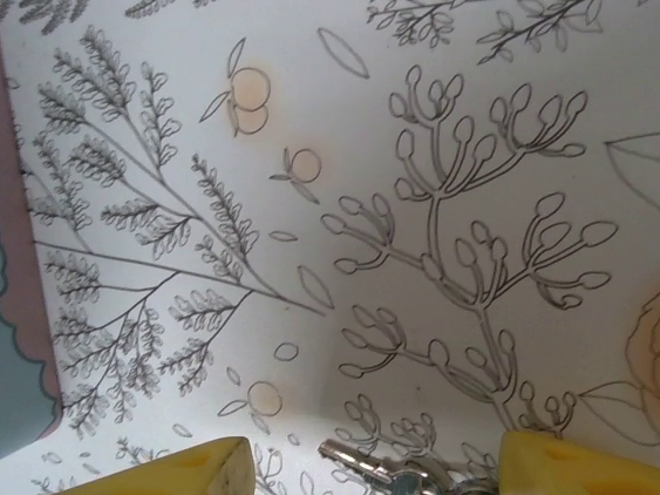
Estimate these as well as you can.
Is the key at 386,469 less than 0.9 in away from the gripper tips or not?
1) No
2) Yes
2
